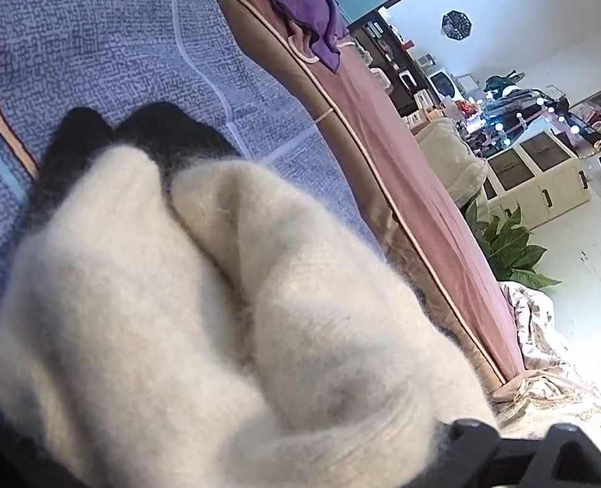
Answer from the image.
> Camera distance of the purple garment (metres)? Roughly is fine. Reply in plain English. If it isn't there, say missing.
0.6 meters, roughly.
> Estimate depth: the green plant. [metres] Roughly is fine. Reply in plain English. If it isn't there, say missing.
Estimated at 2.0 meters.
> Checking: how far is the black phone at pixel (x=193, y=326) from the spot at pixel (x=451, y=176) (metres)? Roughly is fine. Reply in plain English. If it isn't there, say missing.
missing
